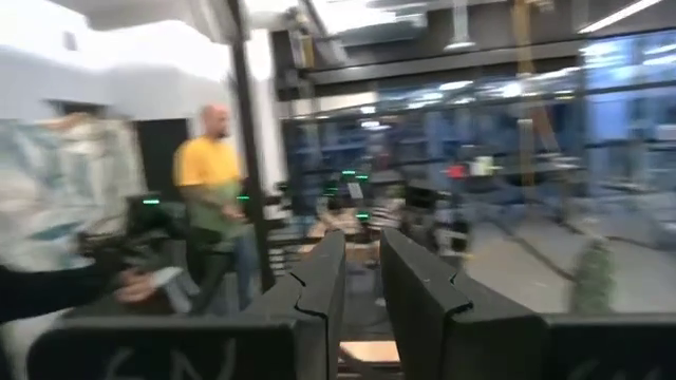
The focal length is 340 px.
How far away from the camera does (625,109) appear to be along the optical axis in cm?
413.9

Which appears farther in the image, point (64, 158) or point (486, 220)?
point (486, 220)

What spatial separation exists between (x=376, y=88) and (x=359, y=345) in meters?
4.047

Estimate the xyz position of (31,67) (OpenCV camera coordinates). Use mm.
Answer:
(-2693, -1053, 3005)

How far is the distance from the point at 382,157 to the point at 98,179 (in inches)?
99.93

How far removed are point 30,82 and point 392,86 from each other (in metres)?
3.789

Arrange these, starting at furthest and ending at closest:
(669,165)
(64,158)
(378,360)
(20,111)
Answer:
(669,165), (20,111), (64,158), (378,360)

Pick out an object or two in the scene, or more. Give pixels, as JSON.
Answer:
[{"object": "yellow shirt", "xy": [213, 185]}]

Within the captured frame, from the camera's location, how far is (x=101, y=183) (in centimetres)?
265.9

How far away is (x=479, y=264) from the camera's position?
337.2 centimetres

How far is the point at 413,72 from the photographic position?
448.3cm

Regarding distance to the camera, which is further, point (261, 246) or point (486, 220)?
point (486, 220)

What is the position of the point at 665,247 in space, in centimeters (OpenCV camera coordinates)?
(318.0, 59.2, 328.5)

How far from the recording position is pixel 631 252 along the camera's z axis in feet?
10.651

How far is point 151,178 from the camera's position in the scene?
3092 mm

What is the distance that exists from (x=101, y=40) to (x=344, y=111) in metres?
2.771

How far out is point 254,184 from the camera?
30.45 inches

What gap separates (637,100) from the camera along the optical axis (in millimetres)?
4098
